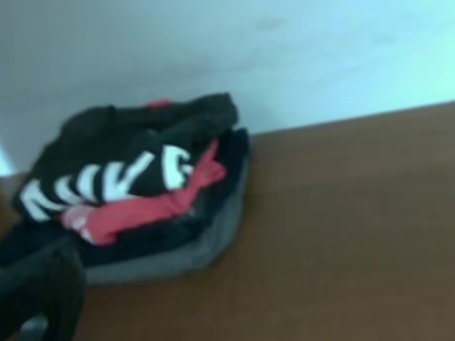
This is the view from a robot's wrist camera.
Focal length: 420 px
Is the dark cloth at (x=124, y=153) right of the gripper or left of it?
Answer:
Left, as far as I can tell.
How much farther forward along the gripper's pointing direction is the dark cloth at (x=124, y=153) than the fingertips?
Answer:
324 mm or so.
